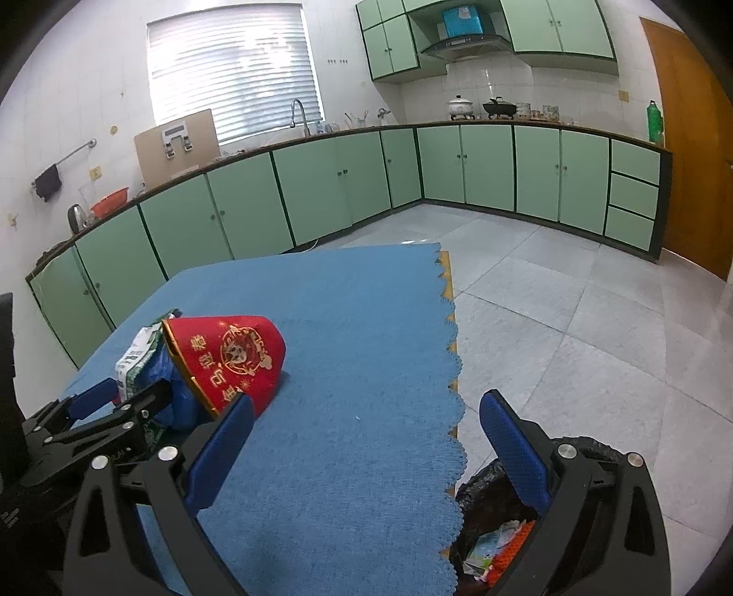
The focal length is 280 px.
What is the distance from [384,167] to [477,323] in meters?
1.615

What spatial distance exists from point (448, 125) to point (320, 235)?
138.6cm

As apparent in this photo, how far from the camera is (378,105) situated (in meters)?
2.321

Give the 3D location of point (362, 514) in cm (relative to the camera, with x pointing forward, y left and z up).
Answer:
(12.3, 0.3, -11.0)

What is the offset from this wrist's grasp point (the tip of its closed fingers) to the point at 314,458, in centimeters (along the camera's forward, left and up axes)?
(2.8, 3.5, -5.6)

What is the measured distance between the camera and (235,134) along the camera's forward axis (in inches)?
65.03

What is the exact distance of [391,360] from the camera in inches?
8.51

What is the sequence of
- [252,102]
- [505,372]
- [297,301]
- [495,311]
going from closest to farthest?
[297,301], [505,372], [495,311], [252,102]

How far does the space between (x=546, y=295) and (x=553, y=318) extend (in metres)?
0.172

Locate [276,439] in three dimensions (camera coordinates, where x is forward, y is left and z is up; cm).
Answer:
(17.4, 6.3, -8.9)

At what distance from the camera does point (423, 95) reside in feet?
7.503

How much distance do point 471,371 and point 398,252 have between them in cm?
59.2

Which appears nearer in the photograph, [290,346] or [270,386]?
[270,386]

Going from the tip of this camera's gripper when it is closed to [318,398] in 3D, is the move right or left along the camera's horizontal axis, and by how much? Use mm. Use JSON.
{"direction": "left", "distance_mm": 38}

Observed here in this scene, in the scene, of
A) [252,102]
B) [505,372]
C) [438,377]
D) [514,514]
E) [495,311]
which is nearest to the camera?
[438,377]

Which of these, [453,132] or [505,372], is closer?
[505,372]

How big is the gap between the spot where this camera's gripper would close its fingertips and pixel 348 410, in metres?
0.066

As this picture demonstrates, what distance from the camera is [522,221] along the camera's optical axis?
6.021 ft

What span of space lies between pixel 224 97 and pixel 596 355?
269.5cm

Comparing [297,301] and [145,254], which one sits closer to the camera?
[297,301]

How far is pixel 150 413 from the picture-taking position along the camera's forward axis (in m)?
0.124

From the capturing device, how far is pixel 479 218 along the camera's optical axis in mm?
1980

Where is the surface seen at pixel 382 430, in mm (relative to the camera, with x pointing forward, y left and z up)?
(167, -9, -75)

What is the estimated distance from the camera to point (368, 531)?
0.114m

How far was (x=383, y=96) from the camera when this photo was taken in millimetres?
2320

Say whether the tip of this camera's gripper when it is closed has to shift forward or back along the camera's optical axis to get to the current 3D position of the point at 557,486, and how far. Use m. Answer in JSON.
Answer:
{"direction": "back", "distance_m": 0.076}

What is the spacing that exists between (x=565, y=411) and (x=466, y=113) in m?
2.354
